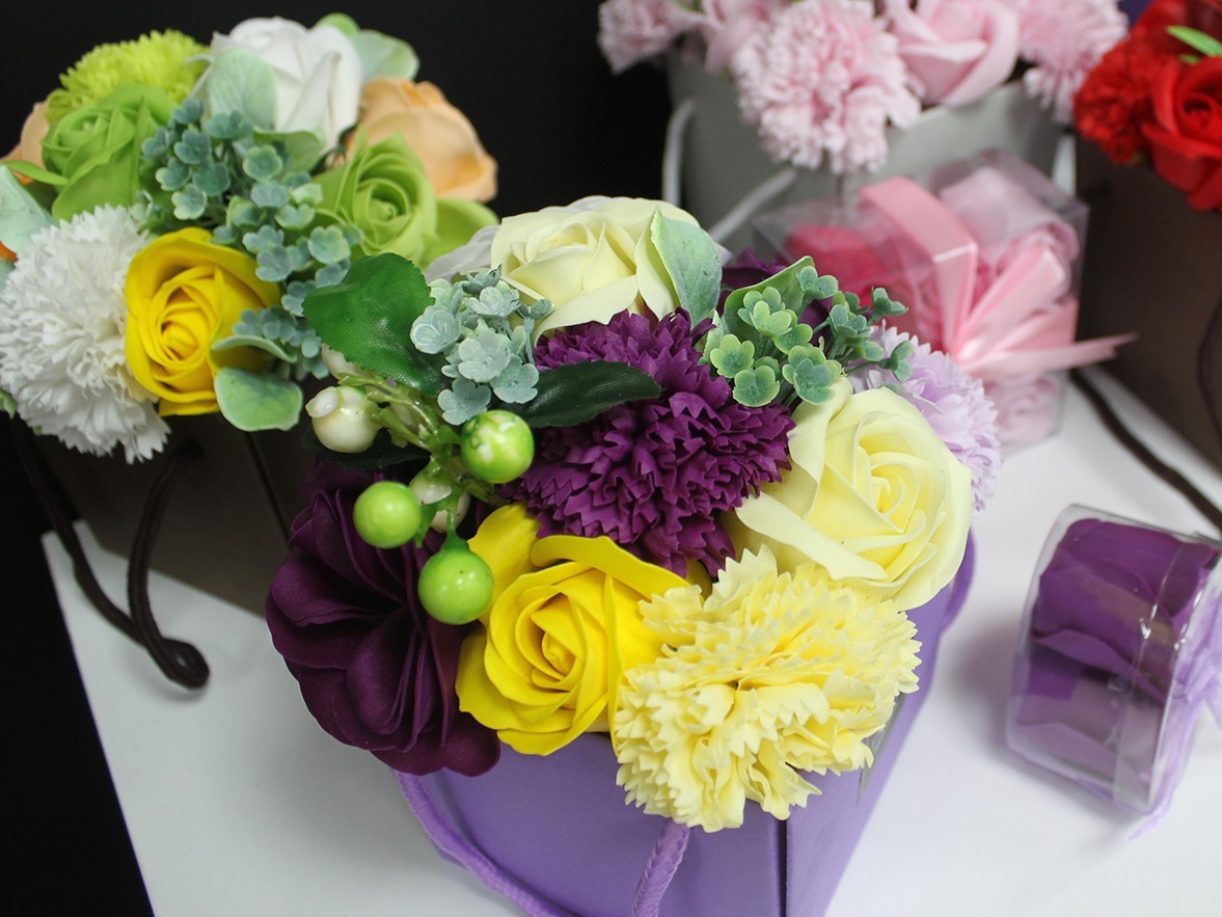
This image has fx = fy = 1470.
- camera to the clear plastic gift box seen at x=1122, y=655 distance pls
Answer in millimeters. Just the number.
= 472
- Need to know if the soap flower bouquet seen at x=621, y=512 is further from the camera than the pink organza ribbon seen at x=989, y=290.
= nope
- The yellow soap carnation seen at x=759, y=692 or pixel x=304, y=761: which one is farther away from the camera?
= pixel x=304, y=761
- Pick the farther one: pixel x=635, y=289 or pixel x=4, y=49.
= pixel x=4, y=49
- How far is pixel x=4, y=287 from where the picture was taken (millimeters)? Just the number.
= 469
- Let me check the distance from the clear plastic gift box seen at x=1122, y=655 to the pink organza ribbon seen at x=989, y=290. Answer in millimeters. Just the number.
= 163
